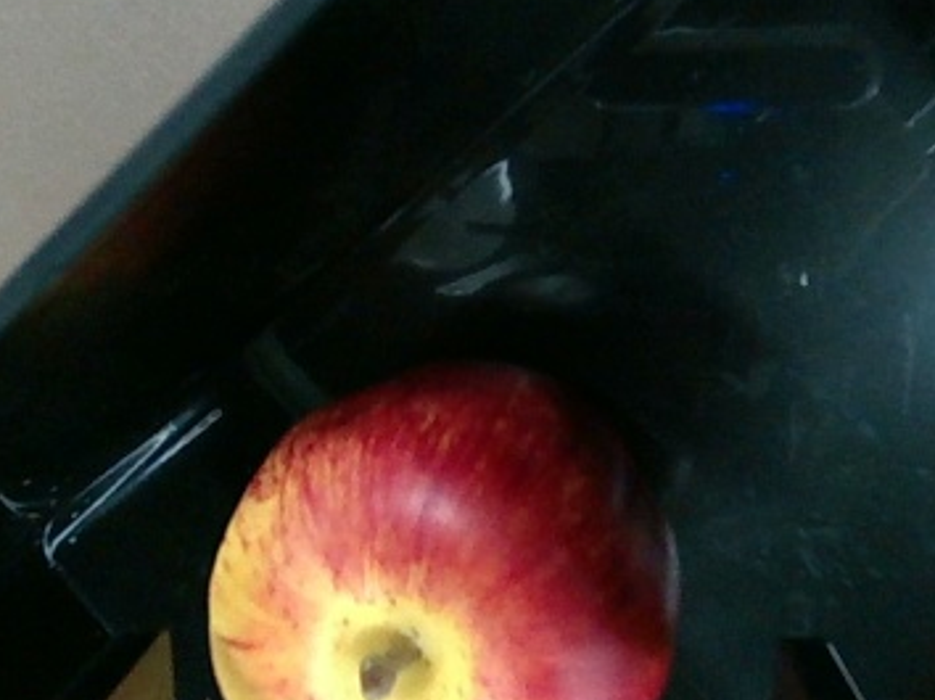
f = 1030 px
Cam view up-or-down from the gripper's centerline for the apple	up
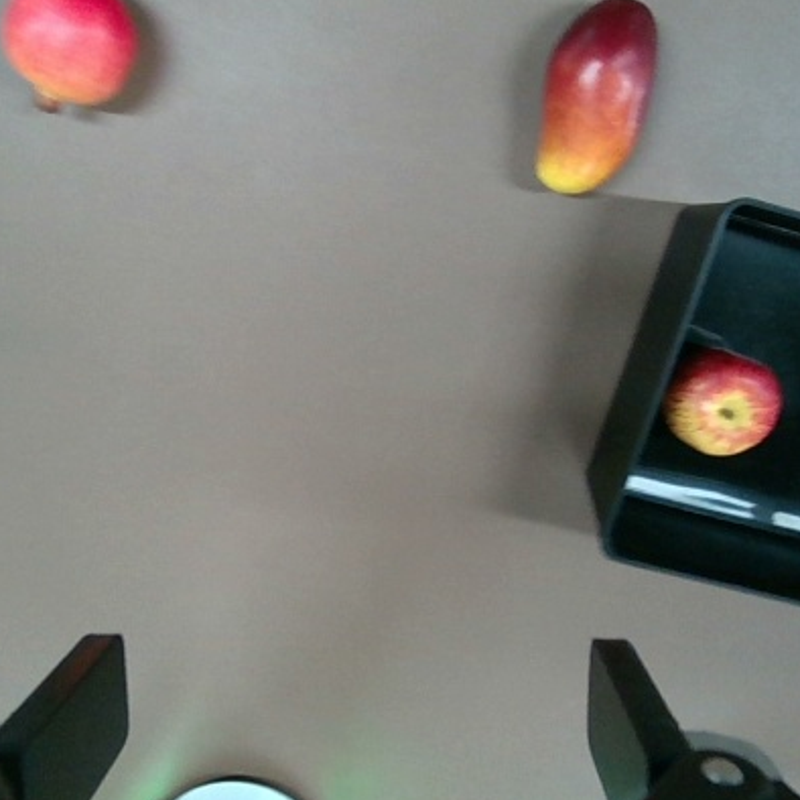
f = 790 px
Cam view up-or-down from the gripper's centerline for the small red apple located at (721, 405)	up
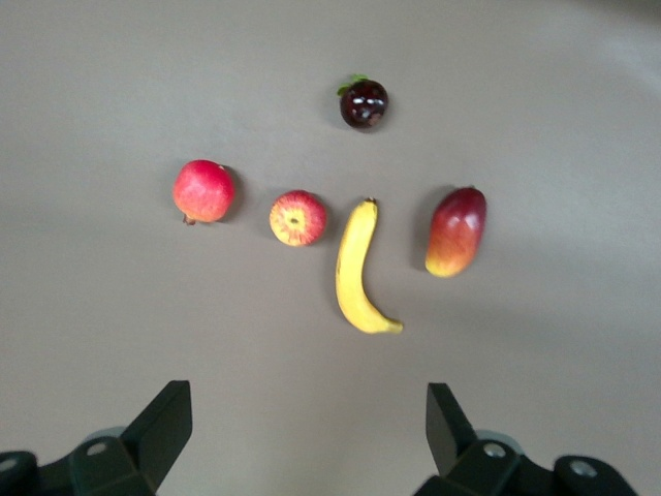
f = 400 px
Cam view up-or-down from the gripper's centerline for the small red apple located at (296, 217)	up
